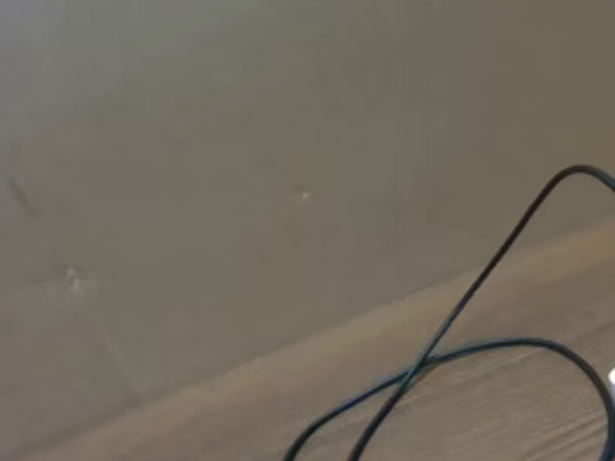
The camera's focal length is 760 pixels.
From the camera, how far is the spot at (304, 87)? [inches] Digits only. 23.7
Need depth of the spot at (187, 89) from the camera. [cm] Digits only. 60.2
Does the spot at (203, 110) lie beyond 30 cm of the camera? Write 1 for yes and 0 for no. 1
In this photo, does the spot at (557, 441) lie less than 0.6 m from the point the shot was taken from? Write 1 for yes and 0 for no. 1
